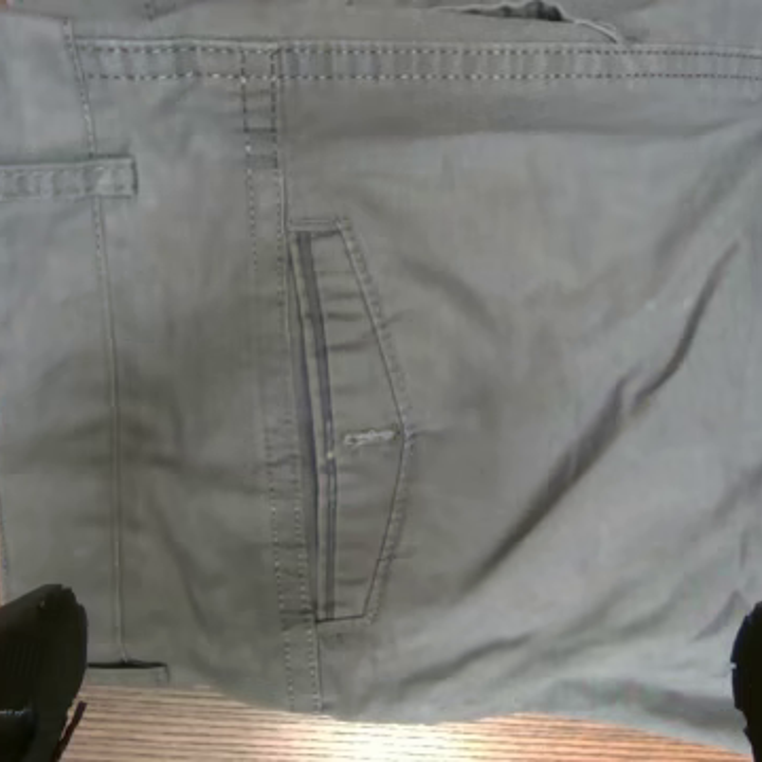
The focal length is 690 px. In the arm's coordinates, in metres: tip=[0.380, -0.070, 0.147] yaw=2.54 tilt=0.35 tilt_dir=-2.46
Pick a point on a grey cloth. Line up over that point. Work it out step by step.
Grey cloth: at (500, 371)
Spot straight below the gripper: (370, 427)
Offset right in the picture ~ 0.047 m
Offset up in the picture ~ 0.019 m
Picture right, in the arm's axes = (cos(yaw), sin(yaw)) = (cos(2.54), sin(2.54)) = (-0.824, 0.566)
Picture up, in the arm's axes = (-sin(yaw), cos(yaw)) = (-0.566, -0.824)
Move = offset right * picture right + offset up * picture up = 0.047 * (-0.824, 0.566) + 0.019 * (-0.566, -0.824) = (-0.049, 0.011) m
New position = tip + move = (0.380, -0.070) + (-0.049, 0.011) = (0.331, -0.059) m
Distance to move = sqrt((-0.049)**2 + 0.011**2) = 0.050 m
Lined up before moving (within 0.02 m)? 0.050 >= 0.02, so no
